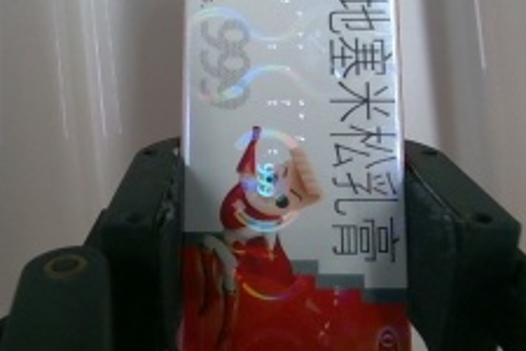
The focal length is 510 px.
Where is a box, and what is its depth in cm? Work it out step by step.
Pixel: (293, 251)
Opposite edges: (183, 132), (400, 132)
Span in the image = 400 - 183 = 217 px
Physical span: about 4.0 cm
Depth = focal length * physical span / span in the image = 510 * 4.0 / 217 = 9.4 cm
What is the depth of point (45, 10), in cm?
19.1
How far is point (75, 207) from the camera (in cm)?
19.1
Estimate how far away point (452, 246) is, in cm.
7.4
